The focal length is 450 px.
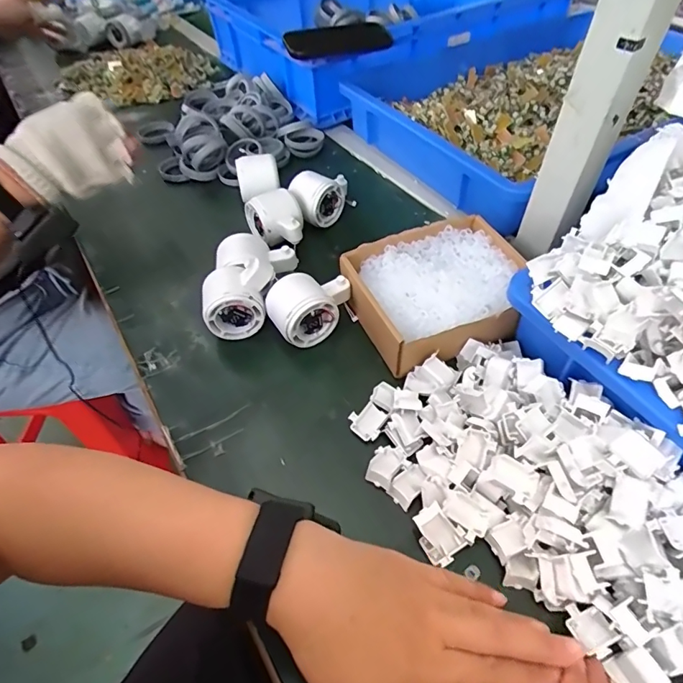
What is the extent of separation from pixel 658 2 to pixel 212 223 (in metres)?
0.56

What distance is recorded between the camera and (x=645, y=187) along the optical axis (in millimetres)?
354

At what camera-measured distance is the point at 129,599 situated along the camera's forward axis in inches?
38.30

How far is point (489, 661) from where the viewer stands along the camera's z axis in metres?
0.26

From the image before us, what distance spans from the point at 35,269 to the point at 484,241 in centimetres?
60.7

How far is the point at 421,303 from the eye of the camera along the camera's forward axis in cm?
42.7

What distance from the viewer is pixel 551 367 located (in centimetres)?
36.9

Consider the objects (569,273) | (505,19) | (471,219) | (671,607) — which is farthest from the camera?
(505,19)

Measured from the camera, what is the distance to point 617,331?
31.2 cm

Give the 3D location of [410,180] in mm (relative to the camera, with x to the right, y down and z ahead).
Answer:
(99, -231, 641)

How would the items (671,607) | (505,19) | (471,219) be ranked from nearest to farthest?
(671,607) < (471,219) < (505,19)

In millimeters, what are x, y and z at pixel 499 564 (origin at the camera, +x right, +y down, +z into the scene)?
(110, 155, 311)

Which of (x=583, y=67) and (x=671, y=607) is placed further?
(x=583, y=67)

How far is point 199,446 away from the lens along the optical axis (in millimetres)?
371

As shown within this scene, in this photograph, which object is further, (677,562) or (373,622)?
(677,562)

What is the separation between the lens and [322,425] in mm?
386

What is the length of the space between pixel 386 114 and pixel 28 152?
1.440 ft

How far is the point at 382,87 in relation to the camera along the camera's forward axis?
766 millimetres

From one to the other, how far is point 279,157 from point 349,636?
615 mm

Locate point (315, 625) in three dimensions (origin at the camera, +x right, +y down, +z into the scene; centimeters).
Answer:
(-1.3, 14.4, 22.7)

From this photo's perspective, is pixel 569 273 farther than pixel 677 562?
Yes

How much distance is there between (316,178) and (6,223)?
0.33 metres

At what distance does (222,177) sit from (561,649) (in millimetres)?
635
